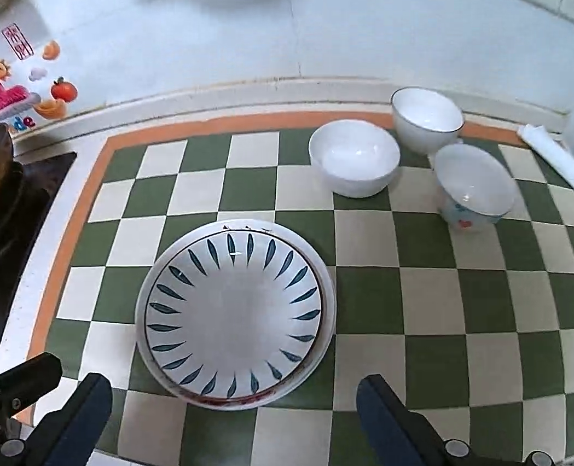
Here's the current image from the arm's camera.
1. Depth of pixel 438,343 from the viewer (cm)?
Approximately 31.9 cm
2. Along the viewing direction, how far away is the point @ 236,310 (cm)?
Approximately 33.7 cm
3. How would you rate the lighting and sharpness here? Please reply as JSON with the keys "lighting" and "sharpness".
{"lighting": "bright and fairly even", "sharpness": "mostly clear, slightly soft"}
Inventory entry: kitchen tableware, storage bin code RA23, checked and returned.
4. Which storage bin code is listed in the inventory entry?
The storage bin code is RA23.
5. From this vantage point, how far off is pixel 123,366 (cm)?
Approximately 32.4 cm
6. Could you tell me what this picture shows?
A white plate with dark leaf-like marks around its rim sits on a green and white checkered tiled surface, with three white bowls or cups near the back and parts of a black gripper at the bottom edge.
7. What is the distance between the camera and pixel 388,415 (cm)?
Approximately 8.5 cm
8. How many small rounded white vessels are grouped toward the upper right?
There are three of them.
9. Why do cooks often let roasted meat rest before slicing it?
Resting helps the meat hold on to more of its juices when it is cut.
